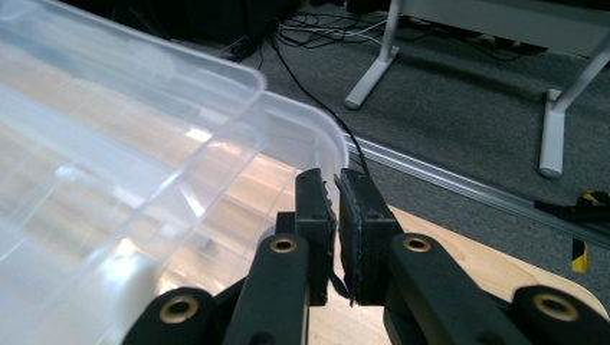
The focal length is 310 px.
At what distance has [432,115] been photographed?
4.306 ft

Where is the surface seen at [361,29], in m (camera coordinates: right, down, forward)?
(0.316, -0.785, 1.693)

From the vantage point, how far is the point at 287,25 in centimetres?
171.5

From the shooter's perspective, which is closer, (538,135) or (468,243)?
(468,243)

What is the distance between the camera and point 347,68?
150.5cm

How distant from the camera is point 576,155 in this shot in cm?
119.0

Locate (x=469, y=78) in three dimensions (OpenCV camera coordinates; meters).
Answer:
(0.778, -0.447, 1.456)

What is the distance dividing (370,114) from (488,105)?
524mm

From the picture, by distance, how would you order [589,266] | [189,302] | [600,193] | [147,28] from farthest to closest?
[147,28] → [600,193] → [589,266] → [189,302]

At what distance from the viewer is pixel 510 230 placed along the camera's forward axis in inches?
39.77

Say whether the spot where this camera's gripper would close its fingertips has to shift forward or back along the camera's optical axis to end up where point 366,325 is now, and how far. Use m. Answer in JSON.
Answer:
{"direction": "forward", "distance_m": 0.123}

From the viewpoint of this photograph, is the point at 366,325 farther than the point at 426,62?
No

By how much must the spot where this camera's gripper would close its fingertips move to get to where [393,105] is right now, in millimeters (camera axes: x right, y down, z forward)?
(378, -301, 1235)

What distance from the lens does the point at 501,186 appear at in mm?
1110

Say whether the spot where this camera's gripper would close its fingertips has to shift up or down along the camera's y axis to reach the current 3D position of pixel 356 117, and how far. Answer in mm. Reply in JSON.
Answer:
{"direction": "up", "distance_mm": 245}

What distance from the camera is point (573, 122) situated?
1287 millimetres

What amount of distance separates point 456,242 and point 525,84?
1.533 metres

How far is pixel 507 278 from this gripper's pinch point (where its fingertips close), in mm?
231

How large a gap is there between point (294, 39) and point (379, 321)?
5.351ft

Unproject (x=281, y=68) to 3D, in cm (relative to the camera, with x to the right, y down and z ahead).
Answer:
(-10.9, -50.8, 150.6)

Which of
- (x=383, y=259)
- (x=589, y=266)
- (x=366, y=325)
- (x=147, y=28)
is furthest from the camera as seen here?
(x=147, y=28)

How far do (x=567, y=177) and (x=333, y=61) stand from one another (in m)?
1.077

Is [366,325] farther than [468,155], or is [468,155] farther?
[468,155]

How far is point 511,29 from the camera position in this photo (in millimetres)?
1195

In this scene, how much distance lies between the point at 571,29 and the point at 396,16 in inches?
24.25

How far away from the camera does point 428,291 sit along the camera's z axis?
0.057 meters

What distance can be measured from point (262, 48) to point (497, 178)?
4.017 feet
